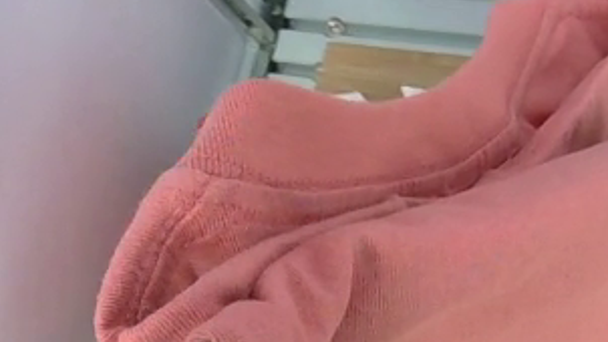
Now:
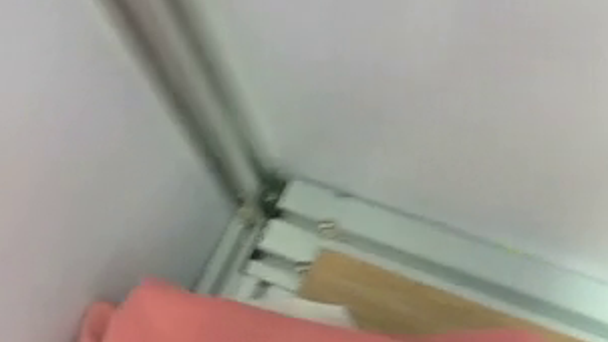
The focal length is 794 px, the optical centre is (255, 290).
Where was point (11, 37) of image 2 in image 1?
out of view
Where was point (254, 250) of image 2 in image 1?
[270, 63]
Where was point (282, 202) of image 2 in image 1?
[288, 12]
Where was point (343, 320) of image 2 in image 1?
[362, 105]
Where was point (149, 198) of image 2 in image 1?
[158, 31]
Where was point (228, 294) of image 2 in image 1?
hidden
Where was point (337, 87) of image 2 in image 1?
out of view
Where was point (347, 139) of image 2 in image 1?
out of view
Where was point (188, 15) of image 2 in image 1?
out of view
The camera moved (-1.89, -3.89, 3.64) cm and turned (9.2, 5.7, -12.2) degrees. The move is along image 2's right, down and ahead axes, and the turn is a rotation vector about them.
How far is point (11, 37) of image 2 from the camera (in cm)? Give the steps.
Same point in image 1: out of view, so can't triangulate
Estimated depth ≈ 30.1 cm
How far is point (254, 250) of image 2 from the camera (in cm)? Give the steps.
Same point in image 1: (270, 63)
Lens distortion: small
With the camera's turn undone = (270, 63) rotated by (-9.2, -5.7, 12.2) degrees = (225, 195)
Parallax in y = 195 - 250 = -55 px
Pixels from centre = 195 - 290 = -95 px
Depth = (focal length * move down - pixels from centre * move ahead) / parallax = (794 * (-3.89) - (-95) * 3.64) / (-55) = (-3088.66 - (-345.8)) / (-55) = -2742.86 / (-55) = 49.9 cm
